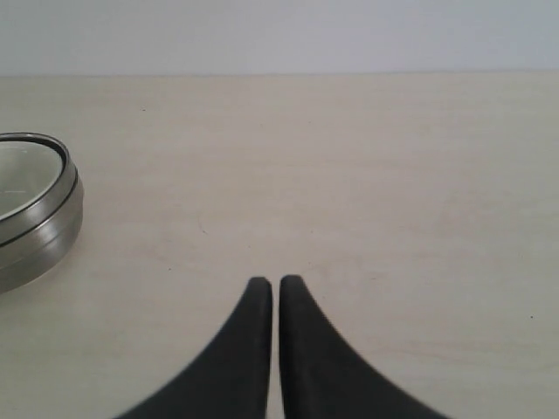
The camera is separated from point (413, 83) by 62 cm.
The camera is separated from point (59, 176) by 33 cm.
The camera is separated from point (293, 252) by 36 cm.
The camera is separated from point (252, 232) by 38 cm.
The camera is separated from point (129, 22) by 63 cm.
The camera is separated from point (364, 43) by 63 cm.
